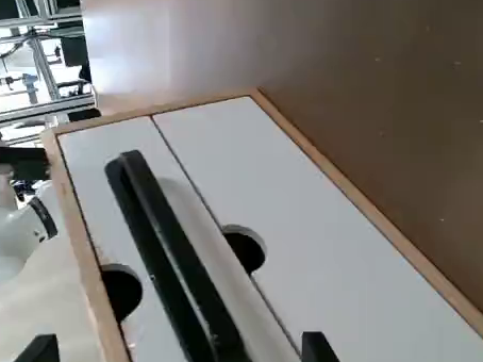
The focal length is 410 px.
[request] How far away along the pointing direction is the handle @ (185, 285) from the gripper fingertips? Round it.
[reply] 2 inches
